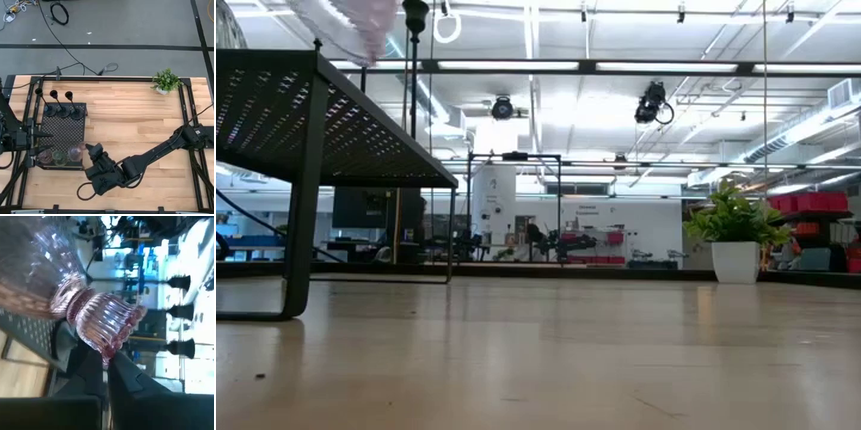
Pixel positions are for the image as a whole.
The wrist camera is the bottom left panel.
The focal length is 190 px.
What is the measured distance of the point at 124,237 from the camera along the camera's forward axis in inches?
172.90

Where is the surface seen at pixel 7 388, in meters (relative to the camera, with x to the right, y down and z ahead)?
(-0.213, 0.140, 0.388)

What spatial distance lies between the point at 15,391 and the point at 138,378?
431mm

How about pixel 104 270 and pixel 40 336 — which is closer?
pixel 40 336

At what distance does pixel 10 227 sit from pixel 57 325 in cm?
21.5

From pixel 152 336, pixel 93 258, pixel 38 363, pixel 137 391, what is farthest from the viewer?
pixel 93 258

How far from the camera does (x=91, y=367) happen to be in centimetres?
7.8

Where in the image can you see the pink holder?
(47, 281)

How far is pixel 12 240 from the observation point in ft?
0.32

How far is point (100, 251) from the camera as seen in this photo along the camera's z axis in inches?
167.70

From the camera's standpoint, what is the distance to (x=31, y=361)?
1.563 feet

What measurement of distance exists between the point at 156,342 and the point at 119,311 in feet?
9.37

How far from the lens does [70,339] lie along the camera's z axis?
0.32 metres

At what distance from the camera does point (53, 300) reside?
0.10 m

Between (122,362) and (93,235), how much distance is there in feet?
9.07

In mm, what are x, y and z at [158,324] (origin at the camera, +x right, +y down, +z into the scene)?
(762, 23, 2962)

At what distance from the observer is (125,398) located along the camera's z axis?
0.07 metres

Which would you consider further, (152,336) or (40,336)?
(152,336)
